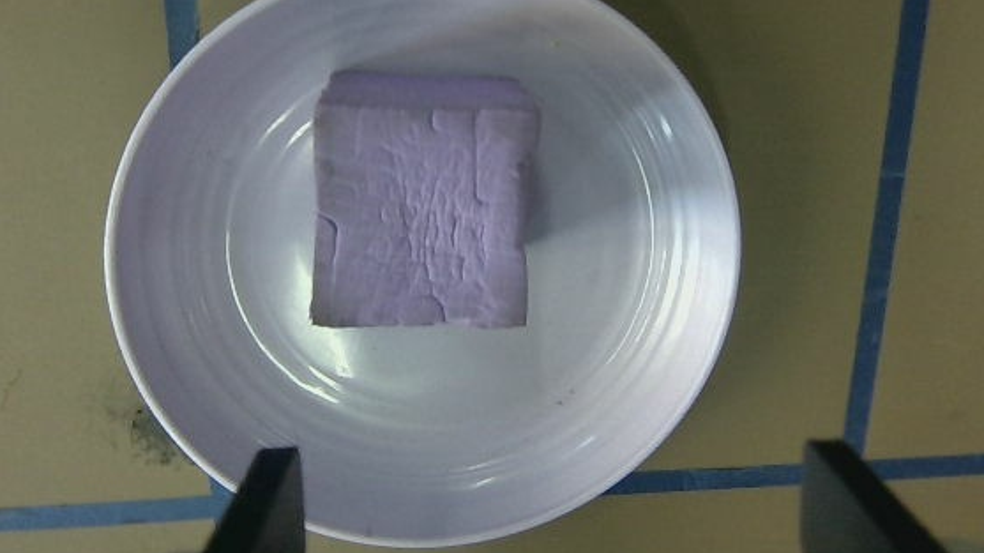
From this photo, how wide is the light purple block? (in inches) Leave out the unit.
2.4

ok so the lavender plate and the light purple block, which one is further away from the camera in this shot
lavender plate

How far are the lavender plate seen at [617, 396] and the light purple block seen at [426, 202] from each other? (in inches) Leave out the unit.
4.4

